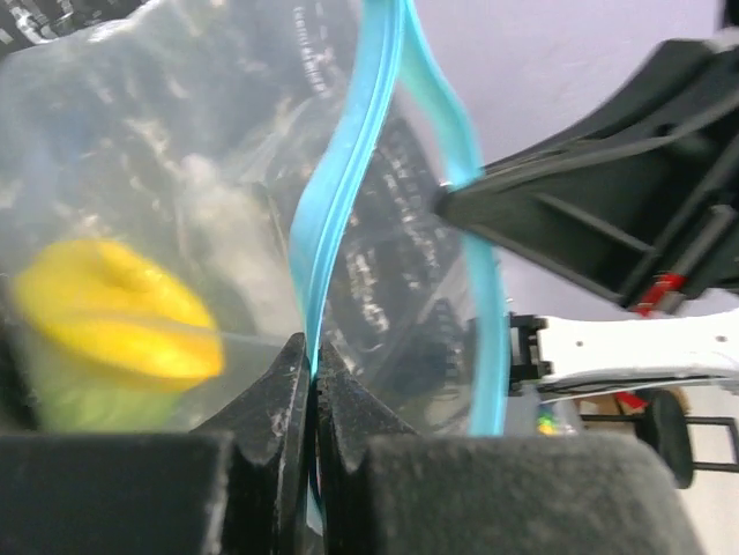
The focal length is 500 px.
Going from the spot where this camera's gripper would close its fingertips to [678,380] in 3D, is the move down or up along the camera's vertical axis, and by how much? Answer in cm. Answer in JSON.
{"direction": "down", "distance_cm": 8.0}

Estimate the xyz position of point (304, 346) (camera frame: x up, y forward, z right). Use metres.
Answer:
(-0.017, 0.125, -0.017)

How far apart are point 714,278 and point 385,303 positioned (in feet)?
1.35

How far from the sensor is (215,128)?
1.484 feet

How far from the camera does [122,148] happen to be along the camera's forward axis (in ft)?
1.23

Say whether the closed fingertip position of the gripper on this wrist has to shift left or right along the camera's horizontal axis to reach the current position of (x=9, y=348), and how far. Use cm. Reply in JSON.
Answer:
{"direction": "left", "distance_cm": 20.5}

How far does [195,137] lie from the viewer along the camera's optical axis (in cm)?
43.3

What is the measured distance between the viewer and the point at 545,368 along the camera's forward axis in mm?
515

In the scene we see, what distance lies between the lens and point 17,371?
0.29m

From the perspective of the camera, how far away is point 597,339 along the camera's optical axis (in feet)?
1.69

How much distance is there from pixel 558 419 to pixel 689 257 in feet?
2.53

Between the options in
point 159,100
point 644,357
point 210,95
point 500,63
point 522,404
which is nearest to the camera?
point 159,100

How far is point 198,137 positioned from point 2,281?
0.682ft

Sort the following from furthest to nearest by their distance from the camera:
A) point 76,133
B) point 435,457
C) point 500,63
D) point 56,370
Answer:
1. point 500,63
2. point 76,133
3. point 56,370
4. point 435,457

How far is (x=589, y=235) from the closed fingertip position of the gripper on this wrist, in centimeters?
12.4

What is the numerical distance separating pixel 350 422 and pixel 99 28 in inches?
16.68

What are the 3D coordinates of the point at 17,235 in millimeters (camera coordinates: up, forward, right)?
(28, 302, -229)

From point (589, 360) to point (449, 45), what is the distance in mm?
446

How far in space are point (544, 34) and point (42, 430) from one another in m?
0.67

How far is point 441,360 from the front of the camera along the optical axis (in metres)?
0.65

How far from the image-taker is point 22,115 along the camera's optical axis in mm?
319

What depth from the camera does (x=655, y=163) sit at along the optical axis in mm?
197

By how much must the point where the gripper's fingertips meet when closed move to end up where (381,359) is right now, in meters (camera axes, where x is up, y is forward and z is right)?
(-0.072, 0.420, 0.030)

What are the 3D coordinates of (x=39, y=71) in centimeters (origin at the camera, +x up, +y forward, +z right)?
(14.8, 33.4, -23.6)

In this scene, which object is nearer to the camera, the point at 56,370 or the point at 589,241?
the point at 589,241

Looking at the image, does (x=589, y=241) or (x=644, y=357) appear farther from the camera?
(x=644, y=357)

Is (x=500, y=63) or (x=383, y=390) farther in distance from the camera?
(x=500, y=63)
